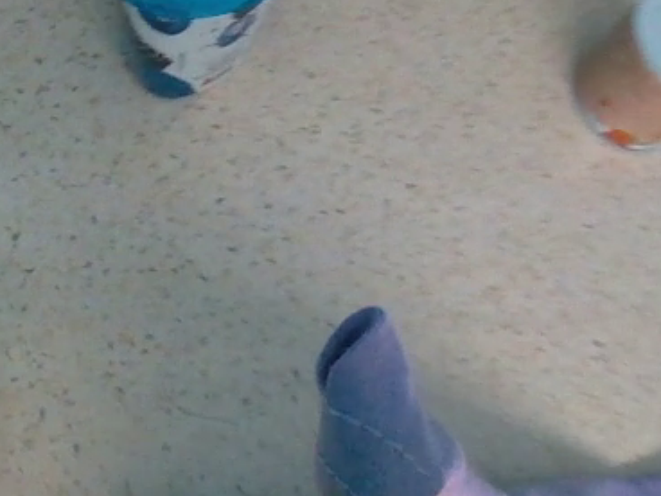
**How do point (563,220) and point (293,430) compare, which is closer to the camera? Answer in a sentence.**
Point (293,430) is the nearer one.

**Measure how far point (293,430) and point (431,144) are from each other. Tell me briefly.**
Just about 174 mm.

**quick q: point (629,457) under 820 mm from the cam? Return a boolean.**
True

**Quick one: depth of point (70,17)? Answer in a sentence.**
The camera is 358 mm from point (70,17).

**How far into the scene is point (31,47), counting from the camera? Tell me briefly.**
Estimated at 348 mm.

